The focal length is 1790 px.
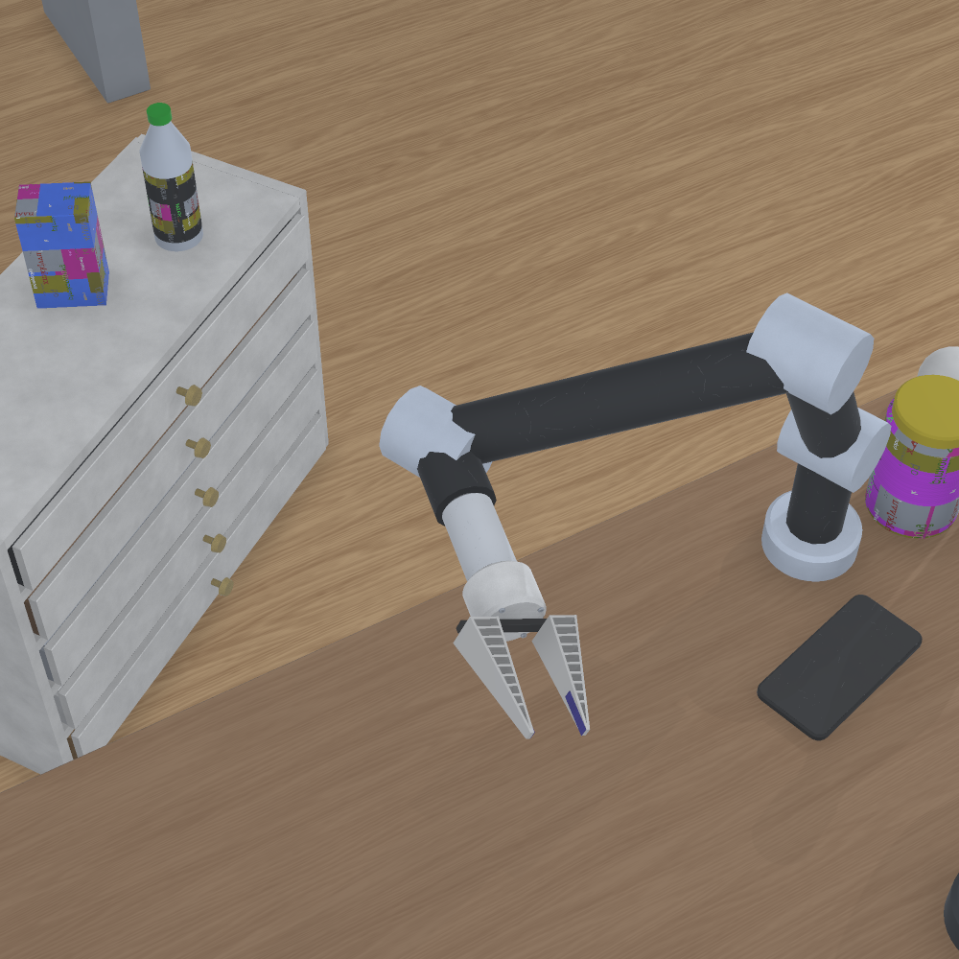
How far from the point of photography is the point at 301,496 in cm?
276.5

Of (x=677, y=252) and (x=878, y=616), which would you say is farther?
(x=677, y=252)

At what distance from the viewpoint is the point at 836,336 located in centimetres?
131.3

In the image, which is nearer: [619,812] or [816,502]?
[619,812]

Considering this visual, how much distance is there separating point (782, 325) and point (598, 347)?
1.657 m

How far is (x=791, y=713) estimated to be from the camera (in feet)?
4.960

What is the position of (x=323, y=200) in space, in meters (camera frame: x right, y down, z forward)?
(-0.280, -0.501, 3.215)

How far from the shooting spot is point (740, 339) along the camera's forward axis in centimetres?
135.2

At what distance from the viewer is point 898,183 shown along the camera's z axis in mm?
3254

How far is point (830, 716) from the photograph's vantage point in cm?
151.0

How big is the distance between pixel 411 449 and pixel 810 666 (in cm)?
40.3

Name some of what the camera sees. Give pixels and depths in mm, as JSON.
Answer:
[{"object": "jar", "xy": [919, 460], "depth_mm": 1563}]

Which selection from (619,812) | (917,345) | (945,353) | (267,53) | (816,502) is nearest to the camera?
(619,812)

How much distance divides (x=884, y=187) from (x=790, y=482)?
170.4 cm

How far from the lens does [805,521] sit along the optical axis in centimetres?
157.9

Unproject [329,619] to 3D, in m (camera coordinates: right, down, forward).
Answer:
(-0.219, 0.204, 2.613)

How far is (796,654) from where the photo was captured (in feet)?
5.090

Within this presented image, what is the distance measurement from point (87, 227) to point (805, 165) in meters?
1.559
